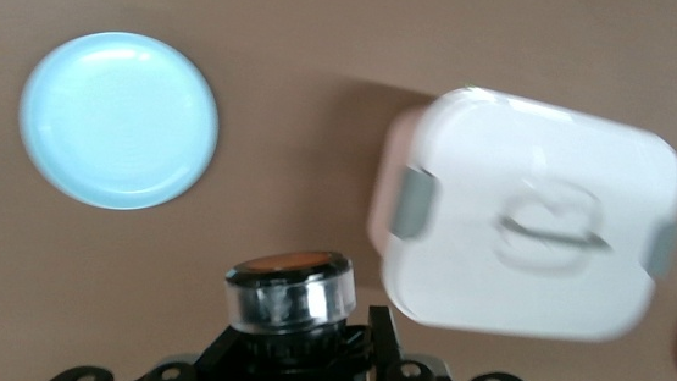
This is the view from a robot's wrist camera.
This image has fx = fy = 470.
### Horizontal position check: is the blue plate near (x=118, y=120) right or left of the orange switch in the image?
left

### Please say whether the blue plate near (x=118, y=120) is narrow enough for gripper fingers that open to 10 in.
yes

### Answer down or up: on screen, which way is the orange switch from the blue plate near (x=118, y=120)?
down

